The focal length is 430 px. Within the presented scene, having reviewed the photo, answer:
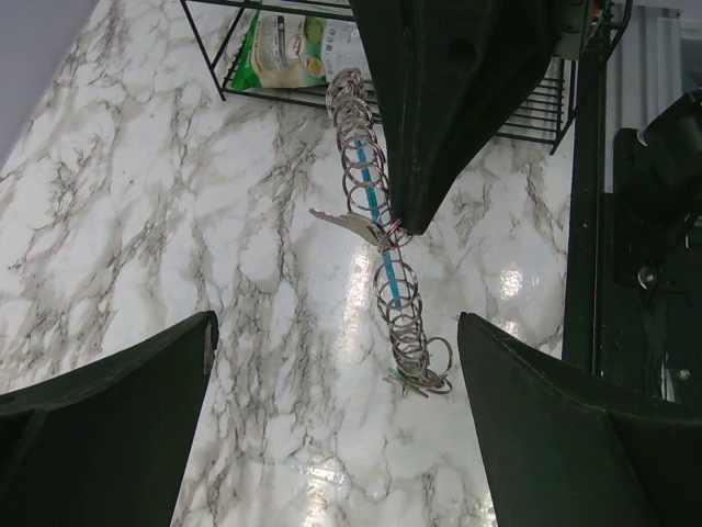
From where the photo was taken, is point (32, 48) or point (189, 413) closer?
point (189, 413)

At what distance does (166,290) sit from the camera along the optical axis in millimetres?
479

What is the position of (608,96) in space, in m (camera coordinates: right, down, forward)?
(0.321, -0.218, 0.537)

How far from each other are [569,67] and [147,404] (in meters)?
0.628

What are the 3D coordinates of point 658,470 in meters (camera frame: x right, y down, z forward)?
(0.039, 0.026, 0.054)

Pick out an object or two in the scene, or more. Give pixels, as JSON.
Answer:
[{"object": "keyring", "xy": [372, 187]}, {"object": "bare silver key", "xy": [346, 224]}, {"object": "green key", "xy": [397, 377]}]

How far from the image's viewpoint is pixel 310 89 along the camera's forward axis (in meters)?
0.555

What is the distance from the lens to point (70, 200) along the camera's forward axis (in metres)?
0.529

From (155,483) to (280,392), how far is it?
1.110 ft

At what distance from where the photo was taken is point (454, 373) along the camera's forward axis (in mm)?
431

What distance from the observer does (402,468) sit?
0.404m

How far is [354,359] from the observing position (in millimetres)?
442

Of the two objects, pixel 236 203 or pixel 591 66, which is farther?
pixel 591 66

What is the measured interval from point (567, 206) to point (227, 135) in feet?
1.387

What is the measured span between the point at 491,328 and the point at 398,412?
321 mm

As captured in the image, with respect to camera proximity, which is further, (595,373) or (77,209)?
(77,209)

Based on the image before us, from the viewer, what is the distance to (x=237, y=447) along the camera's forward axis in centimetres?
41.8

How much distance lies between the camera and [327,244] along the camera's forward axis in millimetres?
489
